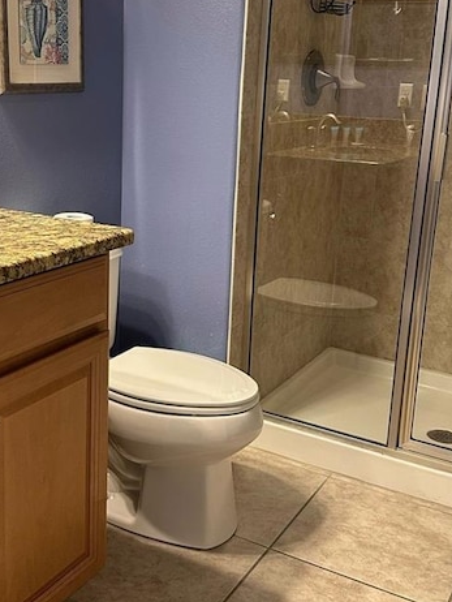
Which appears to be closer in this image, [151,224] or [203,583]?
[203,583]

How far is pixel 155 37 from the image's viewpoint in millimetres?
2532

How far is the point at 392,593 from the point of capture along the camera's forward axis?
207 cm

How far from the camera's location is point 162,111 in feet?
8.46

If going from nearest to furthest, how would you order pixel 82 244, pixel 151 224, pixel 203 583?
pixel 82 244, pixel 203 583, pixel 151 224

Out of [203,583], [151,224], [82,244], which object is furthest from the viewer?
[151,224]

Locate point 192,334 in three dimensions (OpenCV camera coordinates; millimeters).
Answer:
(-116, 112, 2708)

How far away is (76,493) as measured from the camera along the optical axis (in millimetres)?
1705

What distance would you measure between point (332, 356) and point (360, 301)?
0.24 m

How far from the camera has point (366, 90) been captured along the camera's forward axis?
277 cm

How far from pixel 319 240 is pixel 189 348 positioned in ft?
2.28

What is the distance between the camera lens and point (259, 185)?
2645 mm

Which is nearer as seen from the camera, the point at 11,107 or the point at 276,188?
the point at 11,107

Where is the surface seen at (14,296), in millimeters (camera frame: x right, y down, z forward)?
(-383, -8, 1422)

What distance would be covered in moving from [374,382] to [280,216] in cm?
73

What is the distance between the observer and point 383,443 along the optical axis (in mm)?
2643

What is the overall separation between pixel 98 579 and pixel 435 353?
4.91 feet

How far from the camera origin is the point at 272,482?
2558 millimetres

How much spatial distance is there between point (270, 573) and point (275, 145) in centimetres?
135

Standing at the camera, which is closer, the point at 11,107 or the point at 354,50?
the point at 11,107

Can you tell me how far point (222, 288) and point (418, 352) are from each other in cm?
67

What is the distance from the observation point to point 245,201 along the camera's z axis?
2.58 meters

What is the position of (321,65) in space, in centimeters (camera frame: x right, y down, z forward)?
(33, -82, 277)
